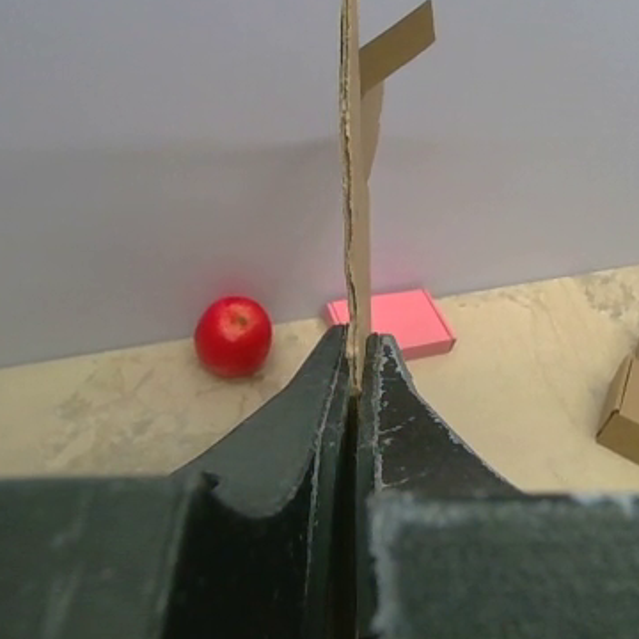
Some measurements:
1. What distance separates the red apple from the camera in centimeters? Format: JSON
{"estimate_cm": 66.3}
2. Set the gripper width for the red apple: how wide is it in centimeters? Format: JSON
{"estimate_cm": 7.5}
